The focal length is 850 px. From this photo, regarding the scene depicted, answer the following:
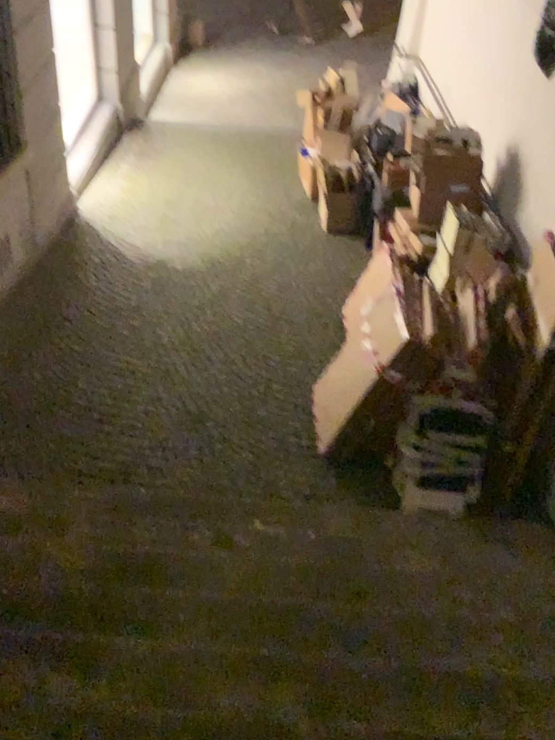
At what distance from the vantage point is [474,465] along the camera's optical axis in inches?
166

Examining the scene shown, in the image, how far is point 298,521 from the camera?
13.1 feet

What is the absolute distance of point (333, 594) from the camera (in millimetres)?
3239

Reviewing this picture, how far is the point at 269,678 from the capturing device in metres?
2.63

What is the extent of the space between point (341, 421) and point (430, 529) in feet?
2.38

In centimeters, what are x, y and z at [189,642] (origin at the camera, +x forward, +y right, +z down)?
(281, -28, 87)

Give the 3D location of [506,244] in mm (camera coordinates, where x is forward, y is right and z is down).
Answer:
(4821, 1302, -711)

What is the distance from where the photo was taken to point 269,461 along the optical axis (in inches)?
181

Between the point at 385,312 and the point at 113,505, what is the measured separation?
5.81ft

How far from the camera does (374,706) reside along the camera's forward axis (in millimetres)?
2535

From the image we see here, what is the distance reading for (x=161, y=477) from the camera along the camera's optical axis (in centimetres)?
433

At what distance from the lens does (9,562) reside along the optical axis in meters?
3.26

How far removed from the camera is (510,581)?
11.5 feet

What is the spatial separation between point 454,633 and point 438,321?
1.80 m

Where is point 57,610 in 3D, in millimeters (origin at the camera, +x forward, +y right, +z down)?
(2968, -748, 811)
